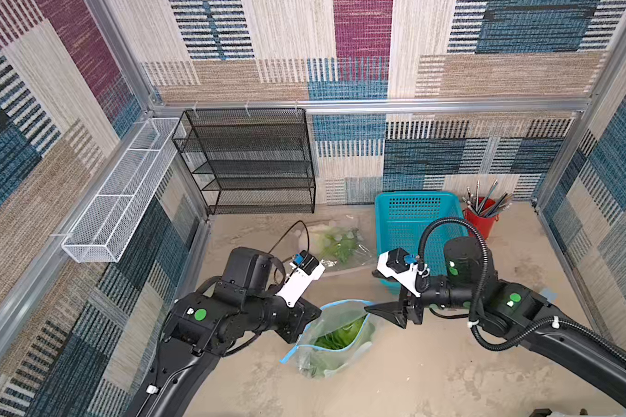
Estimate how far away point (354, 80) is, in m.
0.92
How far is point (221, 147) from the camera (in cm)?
107.9
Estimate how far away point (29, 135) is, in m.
0.61
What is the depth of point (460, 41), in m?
0.84
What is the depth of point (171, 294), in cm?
106.1
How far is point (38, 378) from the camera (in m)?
0.62
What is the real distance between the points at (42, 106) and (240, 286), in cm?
52.5
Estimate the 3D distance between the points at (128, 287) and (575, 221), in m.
1.26
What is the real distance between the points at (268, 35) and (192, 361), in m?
0.74
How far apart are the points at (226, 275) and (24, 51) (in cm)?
54.4
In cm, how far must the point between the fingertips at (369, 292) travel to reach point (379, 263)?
10.9
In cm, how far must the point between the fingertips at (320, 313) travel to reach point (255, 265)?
21.1
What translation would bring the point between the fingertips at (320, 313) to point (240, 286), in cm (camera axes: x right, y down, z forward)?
-9.2, -7.8, -18.4
